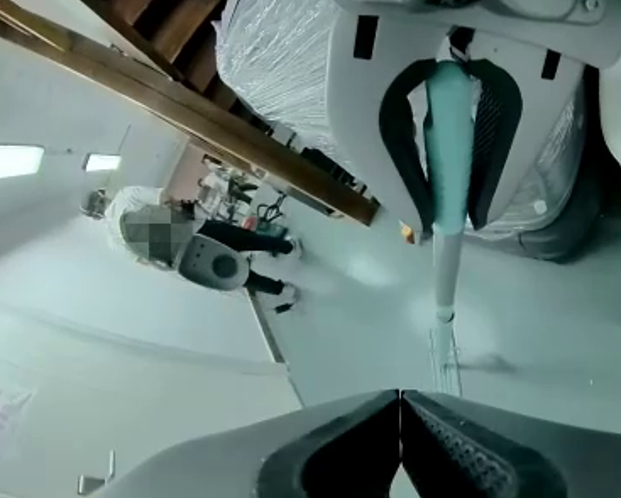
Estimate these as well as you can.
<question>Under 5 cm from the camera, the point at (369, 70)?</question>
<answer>nope</answer>
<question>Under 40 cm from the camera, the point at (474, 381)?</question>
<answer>nope</answer>
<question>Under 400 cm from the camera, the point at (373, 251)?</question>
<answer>yep</answer>
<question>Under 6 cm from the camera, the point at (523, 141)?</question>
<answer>nope</answer>
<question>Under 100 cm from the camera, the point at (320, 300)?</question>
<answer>nope</answer>
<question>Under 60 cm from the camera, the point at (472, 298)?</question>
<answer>nope</answer>
